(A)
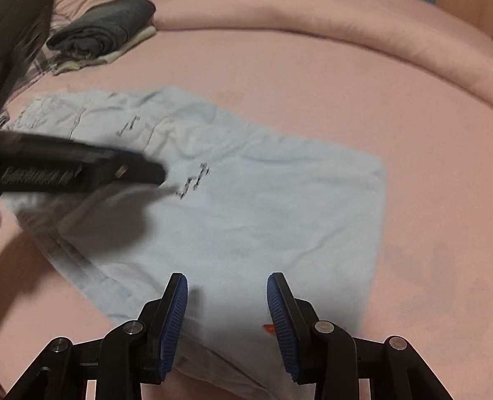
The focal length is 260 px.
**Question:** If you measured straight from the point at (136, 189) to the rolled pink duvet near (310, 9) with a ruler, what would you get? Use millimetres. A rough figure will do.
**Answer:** ~430mm

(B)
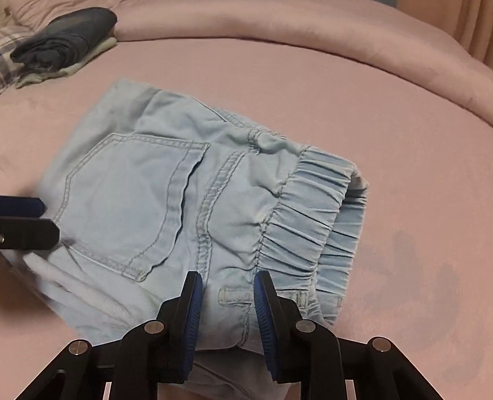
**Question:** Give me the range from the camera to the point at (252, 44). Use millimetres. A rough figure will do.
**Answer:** ~408mm

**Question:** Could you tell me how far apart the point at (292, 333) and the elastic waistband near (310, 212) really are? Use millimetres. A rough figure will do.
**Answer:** ~79mm

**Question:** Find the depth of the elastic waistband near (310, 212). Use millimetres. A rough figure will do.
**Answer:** ~141mm

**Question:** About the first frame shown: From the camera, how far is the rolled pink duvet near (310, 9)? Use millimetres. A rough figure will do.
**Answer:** ~351mm

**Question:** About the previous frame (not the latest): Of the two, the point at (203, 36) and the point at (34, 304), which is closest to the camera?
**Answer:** The point at (34, 304)

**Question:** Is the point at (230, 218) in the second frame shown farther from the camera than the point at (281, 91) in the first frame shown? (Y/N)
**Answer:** N

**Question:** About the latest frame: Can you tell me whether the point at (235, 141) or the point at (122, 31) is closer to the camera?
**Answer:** The point at (235, 141)

